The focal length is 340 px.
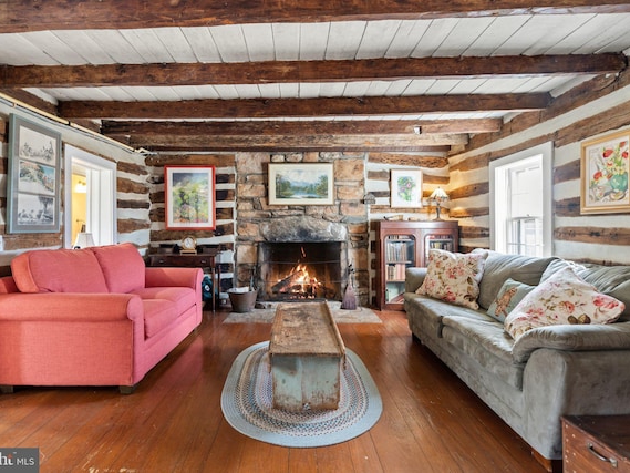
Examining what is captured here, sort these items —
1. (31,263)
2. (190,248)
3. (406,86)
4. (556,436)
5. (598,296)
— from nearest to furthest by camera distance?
1. (556,436)
2. (598,296)
3. (31,263)
4. (406,86)
5. (190,248)

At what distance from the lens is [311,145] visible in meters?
4.38

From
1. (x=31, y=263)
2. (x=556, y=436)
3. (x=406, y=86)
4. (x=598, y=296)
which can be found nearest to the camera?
(x=556, y=436)

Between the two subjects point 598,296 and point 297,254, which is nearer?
point 598,296

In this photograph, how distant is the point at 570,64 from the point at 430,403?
8.39ft

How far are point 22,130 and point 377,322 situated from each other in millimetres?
3944

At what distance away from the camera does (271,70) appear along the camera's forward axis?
2.45 meters

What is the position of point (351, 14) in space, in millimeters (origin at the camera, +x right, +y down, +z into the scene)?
(178, -1079, 1671)

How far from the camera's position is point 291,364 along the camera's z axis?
215cm

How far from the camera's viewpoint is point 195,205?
16.5 feet

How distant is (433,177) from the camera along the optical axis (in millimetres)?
5214

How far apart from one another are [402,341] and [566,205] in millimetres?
1952

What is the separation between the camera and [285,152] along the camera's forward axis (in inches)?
197

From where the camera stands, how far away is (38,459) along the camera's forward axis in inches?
69.4

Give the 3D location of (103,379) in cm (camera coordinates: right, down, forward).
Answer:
(-149, 101, 243)

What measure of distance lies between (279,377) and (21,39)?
269 cm

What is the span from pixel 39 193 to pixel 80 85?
1069 mm

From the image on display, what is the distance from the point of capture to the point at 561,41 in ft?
7.44

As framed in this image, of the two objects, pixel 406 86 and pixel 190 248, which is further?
pixel 190 248

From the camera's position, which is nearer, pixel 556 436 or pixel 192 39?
pixel 556 436

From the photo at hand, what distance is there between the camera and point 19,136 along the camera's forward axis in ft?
9.02

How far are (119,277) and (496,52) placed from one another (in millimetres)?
3733

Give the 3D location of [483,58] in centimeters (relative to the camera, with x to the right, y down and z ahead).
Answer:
(118, -125, 239)
